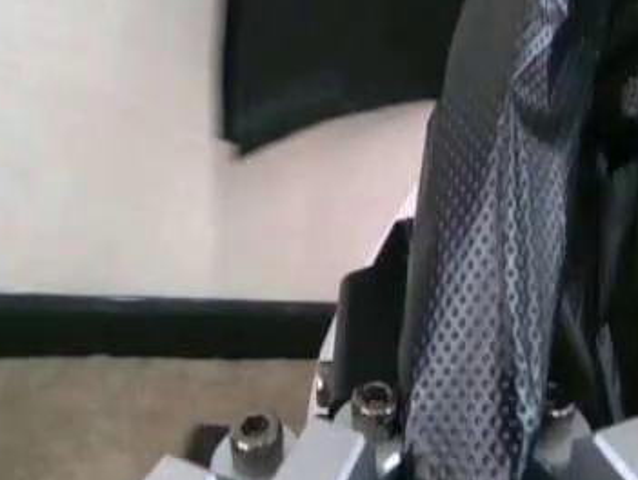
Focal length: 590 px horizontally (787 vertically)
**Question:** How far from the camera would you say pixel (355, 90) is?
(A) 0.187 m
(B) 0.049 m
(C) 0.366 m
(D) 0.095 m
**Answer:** (C) 0.366 m

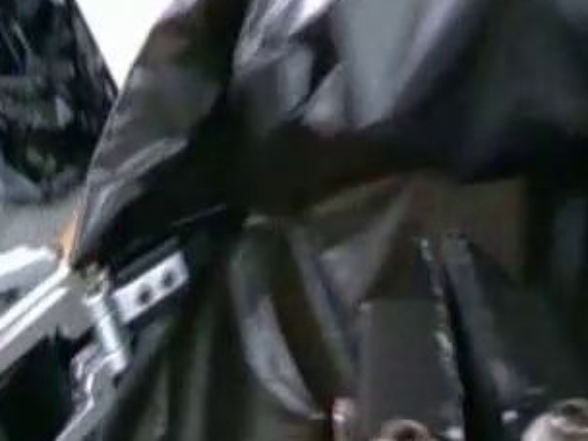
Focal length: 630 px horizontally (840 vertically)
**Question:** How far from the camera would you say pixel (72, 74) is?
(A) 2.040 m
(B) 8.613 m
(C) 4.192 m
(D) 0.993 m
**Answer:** (D) 0.993 m

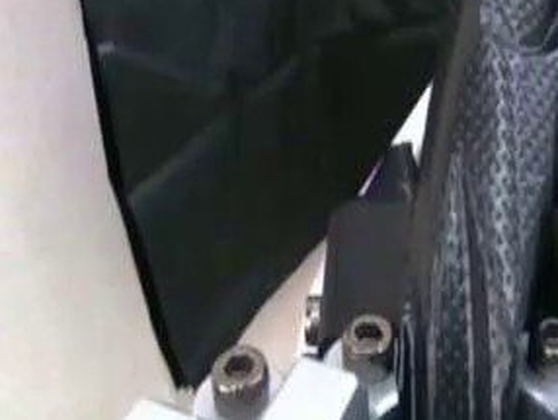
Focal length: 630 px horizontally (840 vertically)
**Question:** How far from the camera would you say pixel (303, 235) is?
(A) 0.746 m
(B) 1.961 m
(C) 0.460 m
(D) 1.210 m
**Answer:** (C) 0.460 m

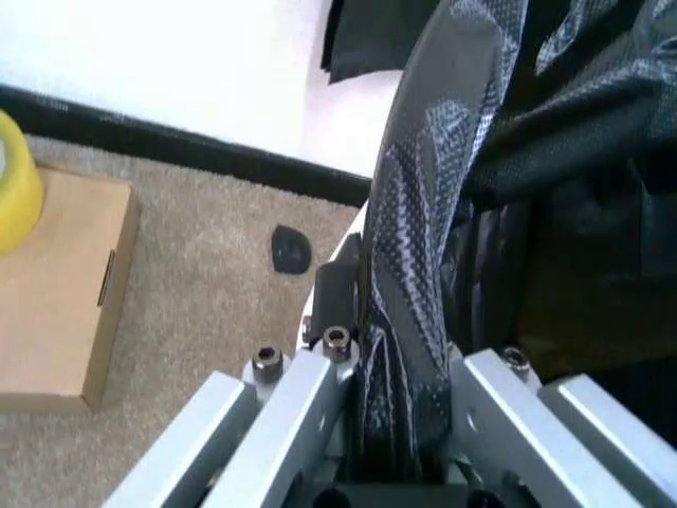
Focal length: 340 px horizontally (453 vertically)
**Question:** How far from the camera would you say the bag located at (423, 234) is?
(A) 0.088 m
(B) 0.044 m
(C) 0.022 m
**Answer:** (A) 0.088 m

